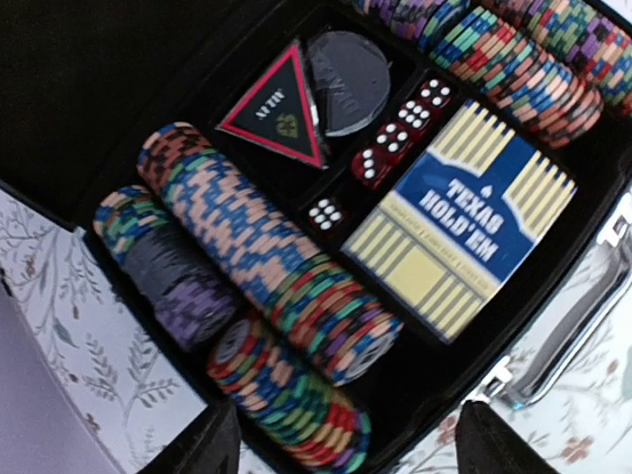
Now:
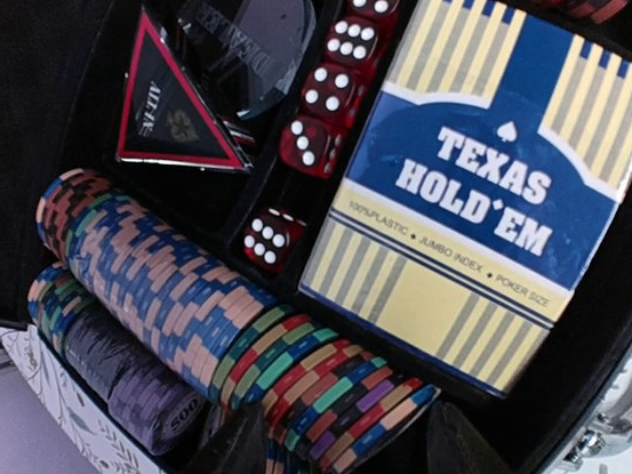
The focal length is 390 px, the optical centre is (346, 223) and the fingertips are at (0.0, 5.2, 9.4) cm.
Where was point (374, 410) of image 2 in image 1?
[368, 323]
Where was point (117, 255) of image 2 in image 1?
[222, 192]
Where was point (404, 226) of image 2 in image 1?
[418, 226]
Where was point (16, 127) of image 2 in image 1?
[139, 70]
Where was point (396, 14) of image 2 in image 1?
[444, 109]
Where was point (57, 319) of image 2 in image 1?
[131, 226]
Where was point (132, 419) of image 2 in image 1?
[182, 313]
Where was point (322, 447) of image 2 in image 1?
[337, 345]
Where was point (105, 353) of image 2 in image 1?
[171, 261]
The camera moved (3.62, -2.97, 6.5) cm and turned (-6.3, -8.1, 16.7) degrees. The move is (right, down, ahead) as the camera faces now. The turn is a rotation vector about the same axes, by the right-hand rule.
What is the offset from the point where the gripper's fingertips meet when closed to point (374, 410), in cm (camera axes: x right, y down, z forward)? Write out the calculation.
Same point in image 1: (368, 323)
Lens distortion: large, but it has little effect on this depth
With the camera's turn undone = (368, 323) rotated by (6.3, 8.1, -16.7) degrees = (444, 262)
Disparity in y = 262 - 410 = -148 px
Pixels from centre = 262 - 223 = 39 px
Depth = (focal length * move down - pixels from centre * move ahead) / disparity = (390 * (-2.97) - 39 * 6.5) / (-148) = (-1158.3 - 253.5) / (-148) = -1411.8 / (-148) = 9.5 cm
Right of the camera ≈ 0.8 cm
Down from the camera ≈ 5.0 cm
Offset = (right, down, depth) - fingertips = (0.8, 5.0, 9.5) - (0.0, 5.2, 9.4) = (0.8, -0.2, 0.1) cm
Would the fingertips close on that exact spot? yes
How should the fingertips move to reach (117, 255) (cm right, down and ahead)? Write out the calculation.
Same point in image 1: (222, 192)
Lens distortion: too large to triangulate
Estimated depth ≈ 10.8 cm
Right of the camera ≈ -7.2 cm
Down from the camera ≈ 1.0 cm
Offset = (right, down, depth) - fingertips = (-7.2, 1.0, 10.8) - (0.0, 5.2, 9.4) = (-7.2, -4.2, 1.4) cm
Would the fingertips close on that exact spot? no
